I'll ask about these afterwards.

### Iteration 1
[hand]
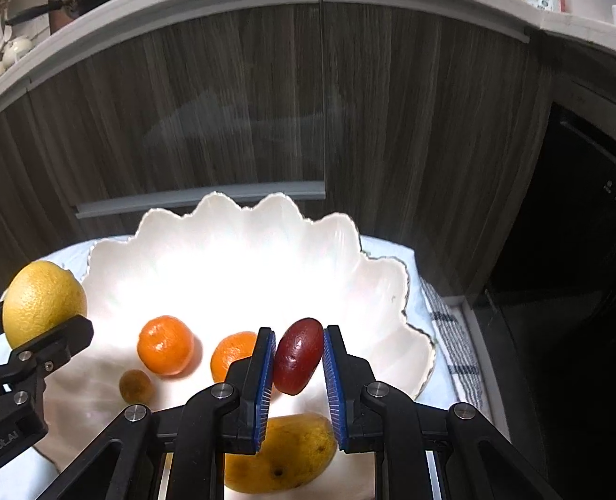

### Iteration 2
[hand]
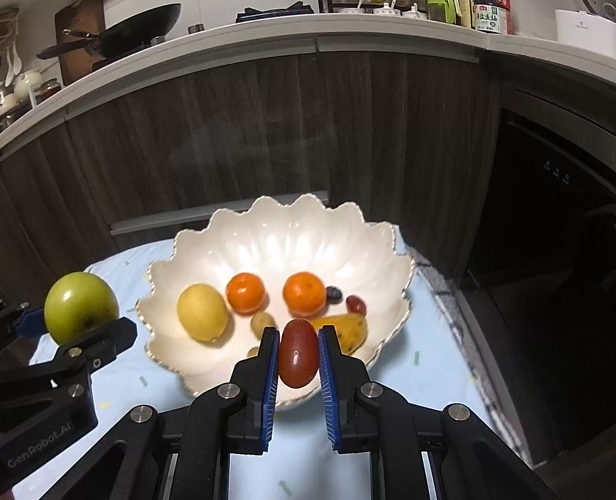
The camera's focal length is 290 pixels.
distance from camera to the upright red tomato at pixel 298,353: 10.7cm
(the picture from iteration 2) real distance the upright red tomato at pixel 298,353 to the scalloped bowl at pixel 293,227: 29.5cm
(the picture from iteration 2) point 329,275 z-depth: 35.9cm
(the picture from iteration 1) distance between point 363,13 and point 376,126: 18.8cm
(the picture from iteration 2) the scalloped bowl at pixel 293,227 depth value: 39.3cm
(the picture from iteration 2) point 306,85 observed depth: 49.9cm
